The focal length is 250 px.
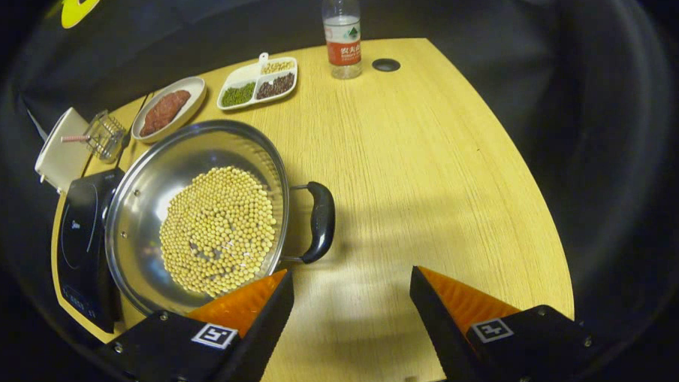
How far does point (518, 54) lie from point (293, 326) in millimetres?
781

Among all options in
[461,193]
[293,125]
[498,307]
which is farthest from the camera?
[293,125]

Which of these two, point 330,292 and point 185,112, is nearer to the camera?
point 330,292

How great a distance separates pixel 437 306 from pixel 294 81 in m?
0.429

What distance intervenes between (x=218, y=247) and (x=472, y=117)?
1.350 ft

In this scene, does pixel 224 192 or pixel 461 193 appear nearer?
pixel 461 193

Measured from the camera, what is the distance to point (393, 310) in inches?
8.11

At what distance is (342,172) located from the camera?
0.297 meters

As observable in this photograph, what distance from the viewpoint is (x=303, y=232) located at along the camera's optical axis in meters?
0.261

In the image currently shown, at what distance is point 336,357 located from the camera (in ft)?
0.607

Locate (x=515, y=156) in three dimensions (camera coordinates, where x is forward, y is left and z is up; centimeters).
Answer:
(27.4, -25.0, 5.1)

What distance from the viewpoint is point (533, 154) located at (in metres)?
0.580

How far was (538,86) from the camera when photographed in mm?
439

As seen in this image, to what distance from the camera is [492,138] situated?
0.295 m

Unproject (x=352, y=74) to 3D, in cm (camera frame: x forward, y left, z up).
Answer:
(39.2, -2.3, 23.9)

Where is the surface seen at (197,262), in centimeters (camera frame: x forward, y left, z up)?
(24.4, 17.2, -10.1)

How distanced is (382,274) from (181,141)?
0.324 metres

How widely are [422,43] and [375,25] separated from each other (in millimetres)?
124

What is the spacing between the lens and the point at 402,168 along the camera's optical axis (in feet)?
0.949

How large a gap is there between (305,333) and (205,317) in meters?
0.153

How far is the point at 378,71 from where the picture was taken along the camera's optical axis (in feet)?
1.331

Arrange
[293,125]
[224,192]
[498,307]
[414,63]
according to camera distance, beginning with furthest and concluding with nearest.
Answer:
1. [414,63]
2. [293,125]
3. [224,192]
4. [498,307]

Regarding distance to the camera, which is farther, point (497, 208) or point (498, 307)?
point (497, 208)
